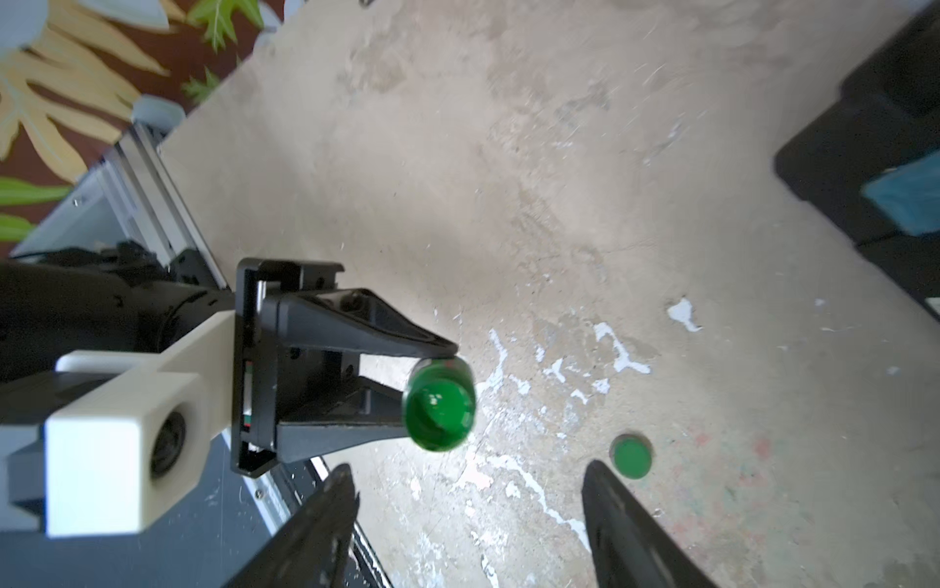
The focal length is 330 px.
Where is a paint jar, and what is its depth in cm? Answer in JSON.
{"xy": [438, 401], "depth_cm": 13.7}
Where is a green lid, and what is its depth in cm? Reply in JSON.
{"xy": [631, 452], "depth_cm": 29.8}
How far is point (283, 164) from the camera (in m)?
0.409
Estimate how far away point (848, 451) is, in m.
0.277
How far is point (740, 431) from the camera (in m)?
0.293
